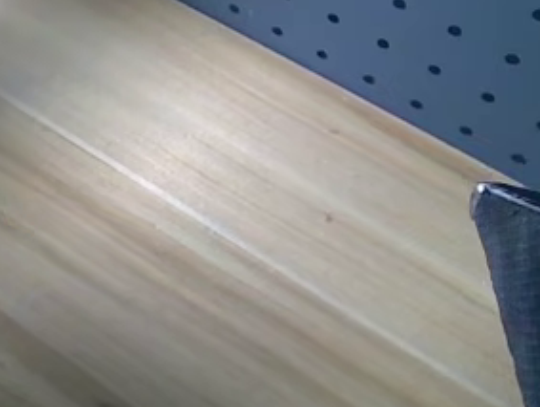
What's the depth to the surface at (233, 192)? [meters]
0.329 meters or so.
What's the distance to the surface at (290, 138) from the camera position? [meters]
The surface at (290, 138) sits about 0.344 meters away.
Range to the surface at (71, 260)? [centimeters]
Close to 30.2 centimeters.
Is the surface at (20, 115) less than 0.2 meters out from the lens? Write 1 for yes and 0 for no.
0
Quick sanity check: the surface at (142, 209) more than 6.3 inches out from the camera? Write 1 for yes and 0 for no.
1
